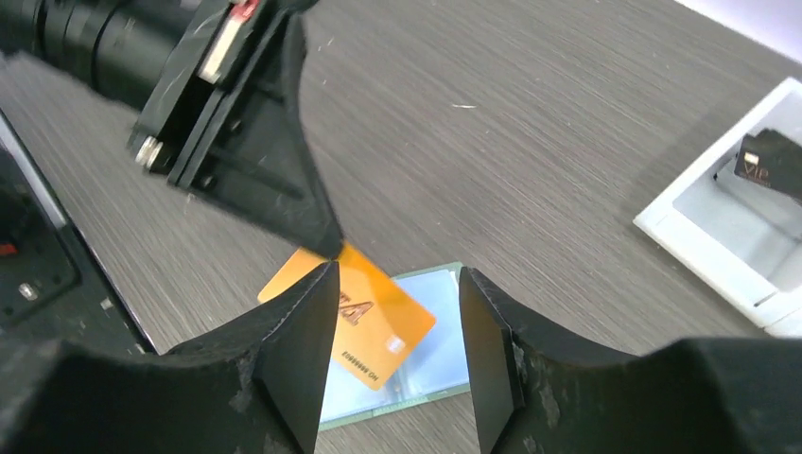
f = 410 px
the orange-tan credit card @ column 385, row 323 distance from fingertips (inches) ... 3
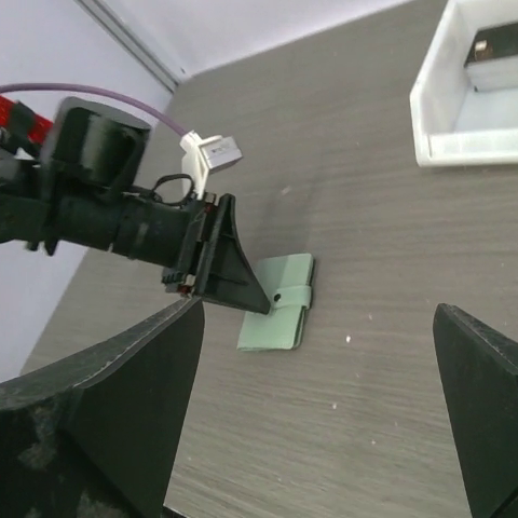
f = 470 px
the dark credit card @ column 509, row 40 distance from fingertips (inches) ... 17
